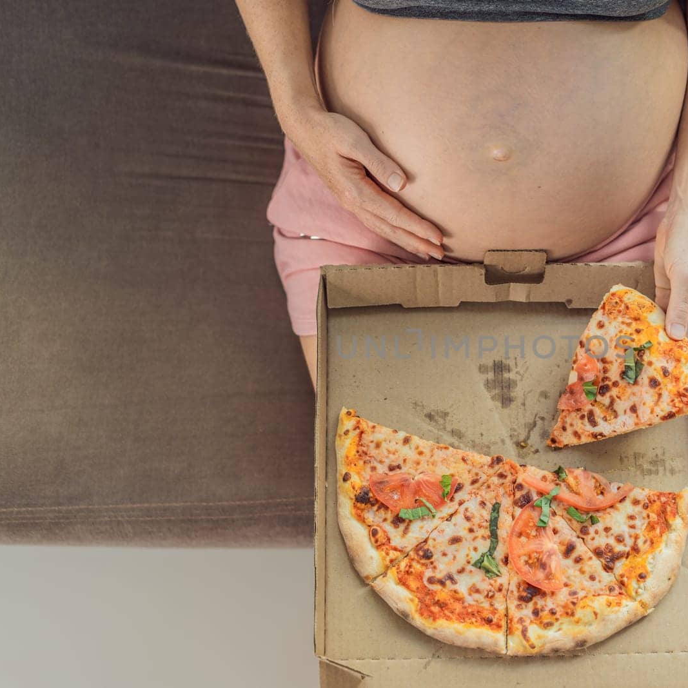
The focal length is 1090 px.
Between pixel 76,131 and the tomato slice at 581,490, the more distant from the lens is pixel 76,131.
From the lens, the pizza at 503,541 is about 0.890 m away.
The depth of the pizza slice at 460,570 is 0.882 m.
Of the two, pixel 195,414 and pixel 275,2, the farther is pixel 195,414.
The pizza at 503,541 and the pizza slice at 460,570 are 0.042 m apart.
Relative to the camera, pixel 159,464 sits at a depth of 0.990 m.
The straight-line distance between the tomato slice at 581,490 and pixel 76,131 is 0.607 m.
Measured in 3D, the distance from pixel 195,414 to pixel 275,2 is 0.375 m.
